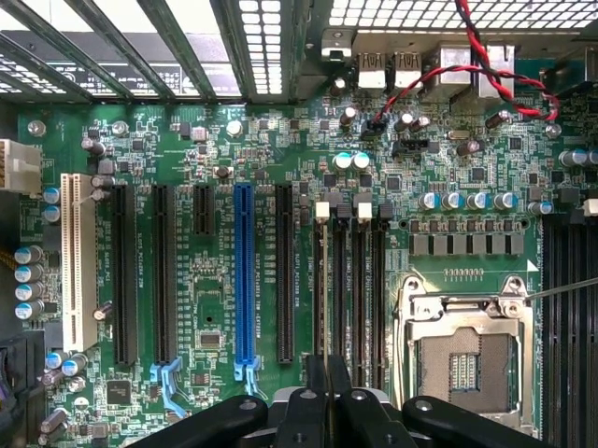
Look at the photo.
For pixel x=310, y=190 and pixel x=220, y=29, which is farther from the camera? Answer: pixel x=310, y=190
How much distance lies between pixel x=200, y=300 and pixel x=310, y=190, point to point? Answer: 8.1 cm
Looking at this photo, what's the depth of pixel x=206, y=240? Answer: 19.2 cm
